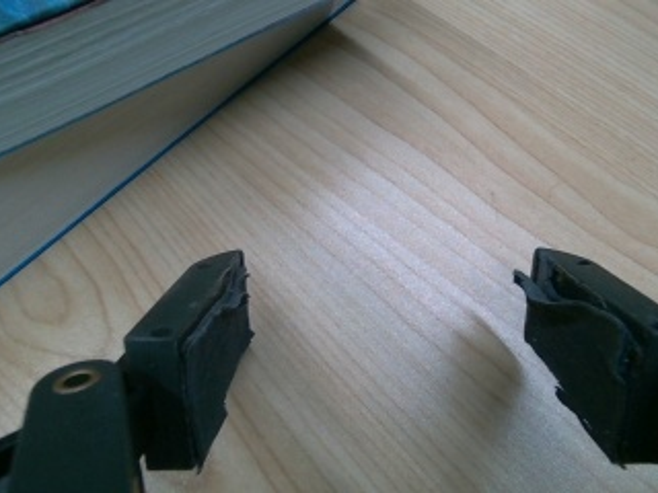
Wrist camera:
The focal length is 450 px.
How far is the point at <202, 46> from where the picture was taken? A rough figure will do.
approx. 10 centimetres

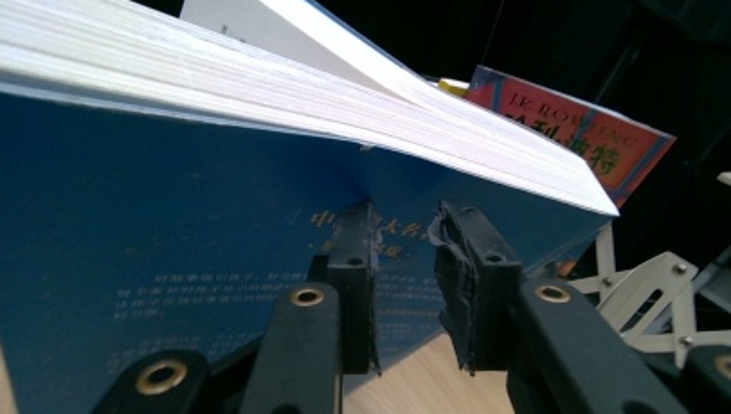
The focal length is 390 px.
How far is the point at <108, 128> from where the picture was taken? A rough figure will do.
approx. 7 centimetres

